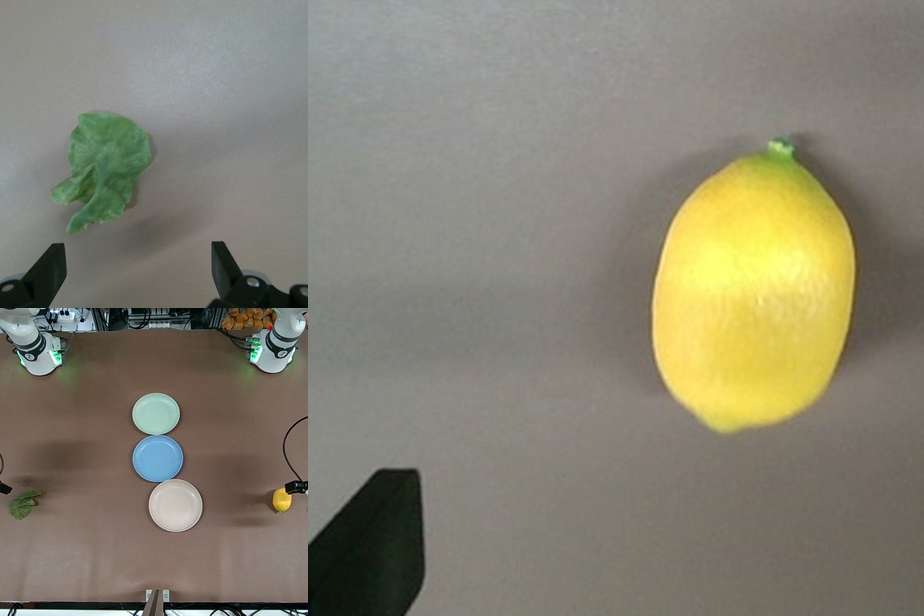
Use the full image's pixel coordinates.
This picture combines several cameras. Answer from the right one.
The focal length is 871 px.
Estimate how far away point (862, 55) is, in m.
0.295
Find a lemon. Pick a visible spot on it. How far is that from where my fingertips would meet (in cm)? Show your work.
Where the fingertips would meet: at (679, 519), depth ≈ 16.4 cm
Lemon: at (752, 292), depth ≈ 25.2 cm
Forward = object depth - fingertip depth = 25.2 - 16.4 = 8.8 cm
Right of the fingertips ≈ 1.6 cm
Down from the fingertips ≈ -3.3 cm
Distance = sqrt(forward^2 + right^2 + down^2) = sqrt(8.8^2 + 1.6^2 + (-3.3)^2) = 9.5 cm
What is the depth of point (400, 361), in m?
0.319
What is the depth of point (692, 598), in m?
0.333
